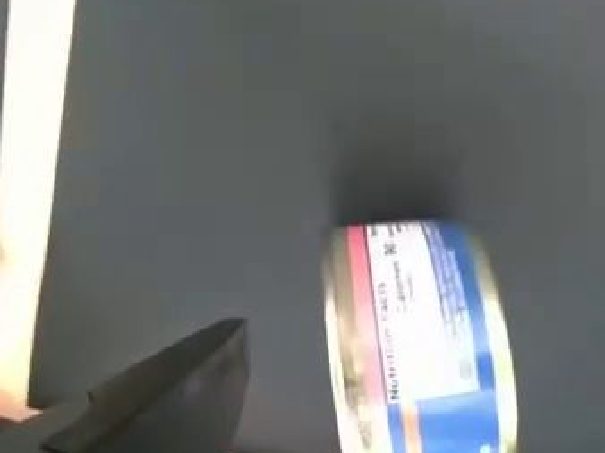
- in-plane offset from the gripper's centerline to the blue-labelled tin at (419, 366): Left by 0.1 in; down by 0.8 in
